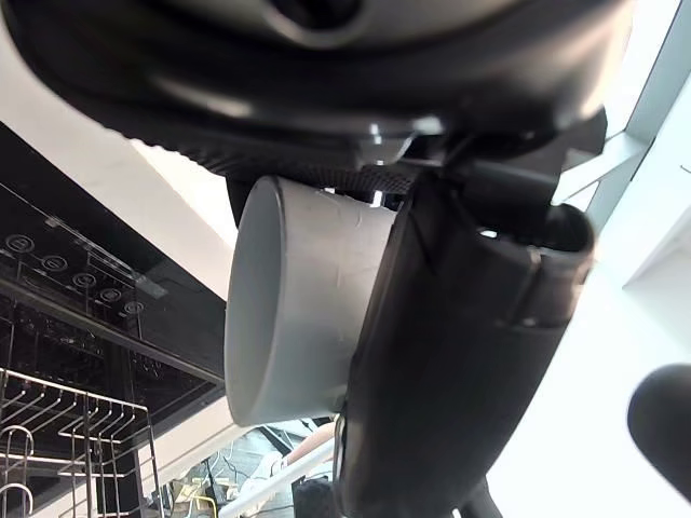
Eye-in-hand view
1. Which one is more distant from the lens: the surface at (x=353, y=291) or the surface at (x=406, y=371)?
a: the surface at (x=406, y=371)
b: the surface at (x=353, y=291)
b
2. Depth reading at the surface at (x=557, y=307)?
a: 0.05m
b: 0.02m
c: 0.10m
d: 0.03m
a
3. Depth reading at the surface at (x=358, y=151)?
a: 0.03m
b: 0.05m
b
